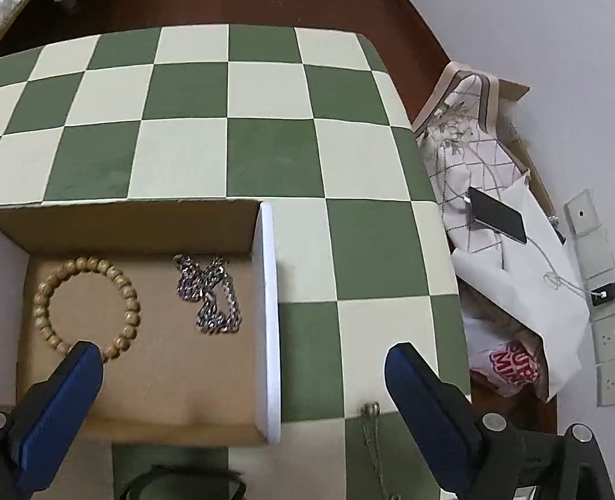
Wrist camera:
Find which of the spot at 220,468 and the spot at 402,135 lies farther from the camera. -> The spot at 402,135
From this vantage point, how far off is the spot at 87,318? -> 0.205 m
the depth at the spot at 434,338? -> 0.255 m
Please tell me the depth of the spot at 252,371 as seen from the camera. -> 0.218 m
